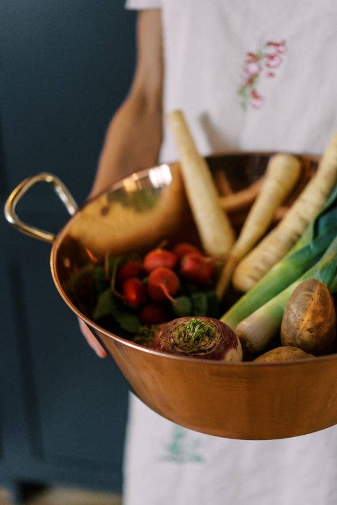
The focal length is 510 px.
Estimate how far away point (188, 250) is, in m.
0.66
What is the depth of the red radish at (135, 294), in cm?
59.3
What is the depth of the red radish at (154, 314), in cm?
58.8
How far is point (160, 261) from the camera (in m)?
0.62
